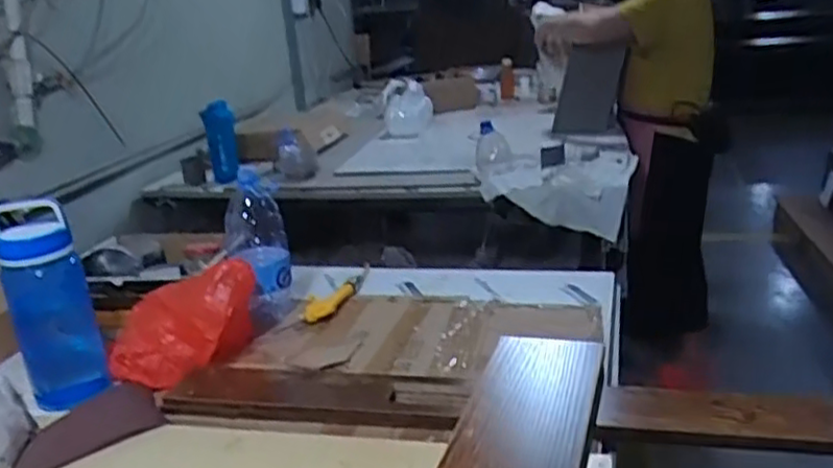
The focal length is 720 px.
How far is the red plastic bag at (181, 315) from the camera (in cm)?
106.3
